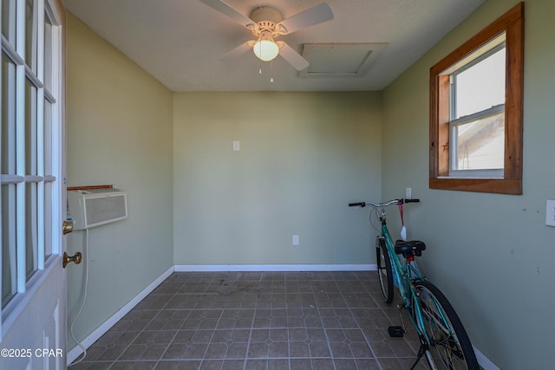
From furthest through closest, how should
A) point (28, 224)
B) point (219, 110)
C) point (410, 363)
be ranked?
1. point (219, 110)
2. point (410, 363)
3. point (28, 224)

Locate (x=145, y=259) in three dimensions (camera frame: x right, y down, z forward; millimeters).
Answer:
(-1373, 774, 2410)

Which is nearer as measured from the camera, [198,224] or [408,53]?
[408,53]

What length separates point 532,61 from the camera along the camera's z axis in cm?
119

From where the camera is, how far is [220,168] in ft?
9.88

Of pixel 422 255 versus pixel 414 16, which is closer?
pixel 414 16

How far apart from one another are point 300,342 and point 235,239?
5.09 feet

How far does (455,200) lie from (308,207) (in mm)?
1602

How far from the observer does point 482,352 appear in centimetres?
149

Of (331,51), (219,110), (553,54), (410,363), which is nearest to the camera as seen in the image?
(553,54)

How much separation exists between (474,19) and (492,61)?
0.31 meters

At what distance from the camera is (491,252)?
4.67ft

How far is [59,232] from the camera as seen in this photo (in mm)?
979

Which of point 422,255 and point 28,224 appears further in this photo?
point 422,255

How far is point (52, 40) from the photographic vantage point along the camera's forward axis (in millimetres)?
966

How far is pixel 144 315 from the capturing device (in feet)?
6.82

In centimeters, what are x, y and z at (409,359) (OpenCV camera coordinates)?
(89, 118, 157)

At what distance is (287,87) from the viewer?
9.27 ft

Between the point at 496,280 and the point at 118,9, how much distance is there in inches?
115

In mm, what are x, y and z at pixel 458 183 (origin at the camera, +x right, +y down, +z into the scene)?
(1294, -12, 1661)

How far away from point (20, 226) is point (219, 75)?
221 cm

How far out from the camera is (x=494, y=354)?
1.41 metres

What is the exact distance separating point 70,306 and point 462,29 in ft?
10.8
